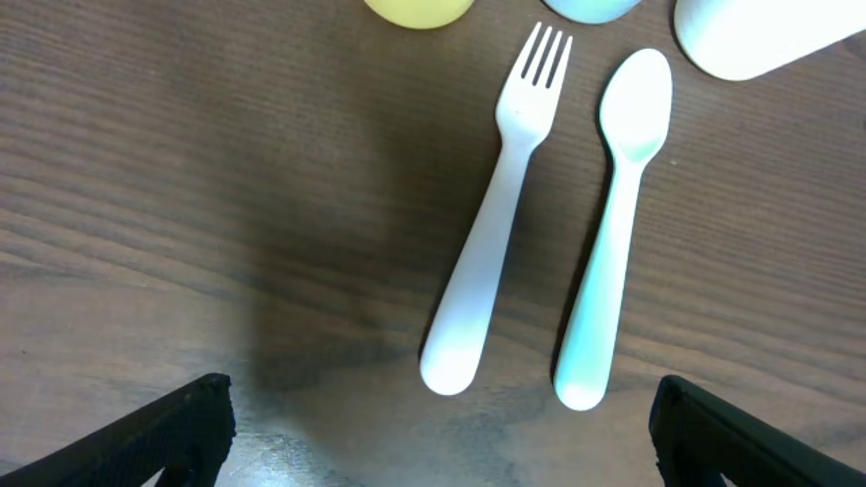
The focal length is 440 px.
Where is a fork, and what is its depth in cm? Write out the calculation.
Location: (531, 96)
Endpoints: (440, 392), (550, 30)
Apparent size = √((550 − 440)² + (392 − 30)²) = 378 px
Physical size ≈ 16.6 cm
Depth = focal length × physical size / apparent size = 440 × 16.6 / 378 = 19.3 cm
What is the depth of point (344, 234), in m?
0.18
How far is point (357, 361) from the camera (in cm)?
17.0
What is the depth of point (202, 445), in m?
0.09
